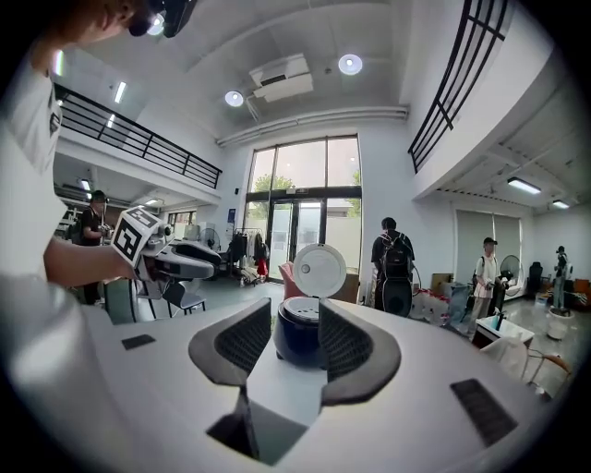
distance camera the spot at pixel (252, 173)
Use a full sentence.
Seen from the camera, the spot at pixel (252, 173) lies at a depth of 179.9in.

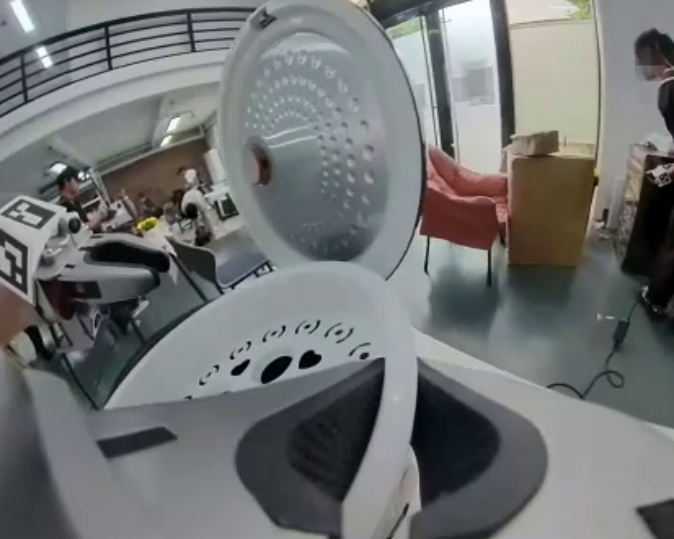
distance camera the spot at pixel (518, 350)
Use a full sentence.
Seen from the camera, the spot at pixel (518, 350) lies at a depth of 41.5in.

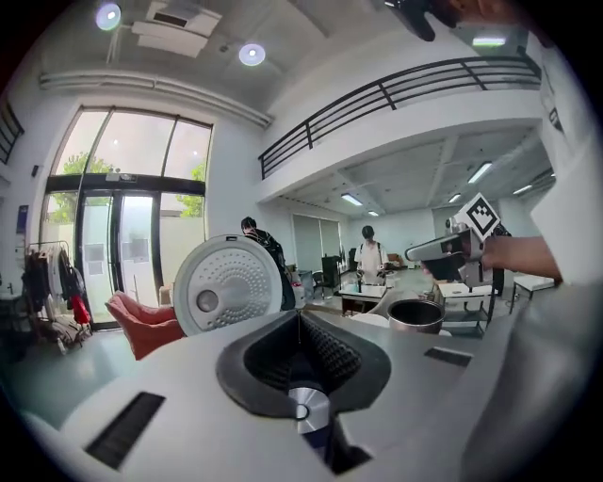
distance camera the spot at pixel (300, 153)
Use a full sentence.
Seen from the camera, the spot at pixel (300, 153) lies at a depth of 105.7in.

